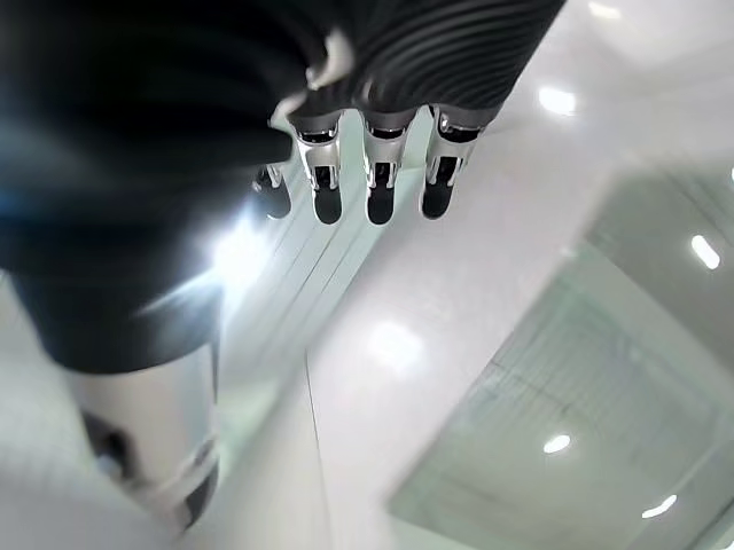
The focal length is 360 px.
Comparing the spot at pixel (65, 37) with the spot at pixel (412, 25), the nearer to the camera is the spot at pixel (65, 37).
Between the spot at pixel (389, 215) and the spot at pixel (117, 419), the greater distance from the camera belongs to the spot at pixel (389, 215).
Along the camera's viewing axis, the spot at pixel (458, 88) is 11.2 cm out.
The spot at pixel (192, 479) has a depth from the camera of 13.1 cm.
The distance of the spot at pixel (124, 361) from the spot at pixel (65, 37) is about 7.5 cm.
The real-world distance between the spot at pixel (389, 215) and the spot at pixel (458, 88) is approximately 8.5 cm.
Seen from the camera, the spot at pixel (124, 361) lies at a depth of 9.8 cm.
